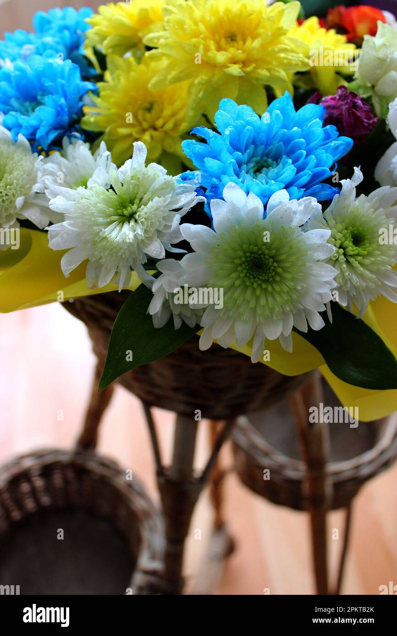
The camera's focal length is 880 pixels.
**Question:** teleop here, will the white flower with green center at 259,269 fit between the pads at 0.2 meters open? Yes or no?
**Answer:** Yes.

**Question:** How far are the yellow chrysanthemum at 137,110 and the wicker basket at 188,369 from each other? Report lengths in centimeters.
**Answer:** ~15 centimeters

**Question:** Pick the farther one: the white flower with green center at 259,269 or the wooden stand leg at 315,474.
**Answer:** The wooden stand leg is farther.

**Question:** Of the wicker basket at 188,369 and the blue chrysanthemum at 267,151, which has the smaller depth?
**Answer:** The blue chrysanthemum is nearer the lens.

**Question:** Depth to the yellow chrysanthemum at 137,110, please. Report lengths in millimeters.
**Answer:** The depth is 497 millimeters.

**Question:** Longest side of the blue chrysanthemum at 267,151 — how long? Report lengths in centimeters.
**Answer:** Around 8 centimeters, longest side.

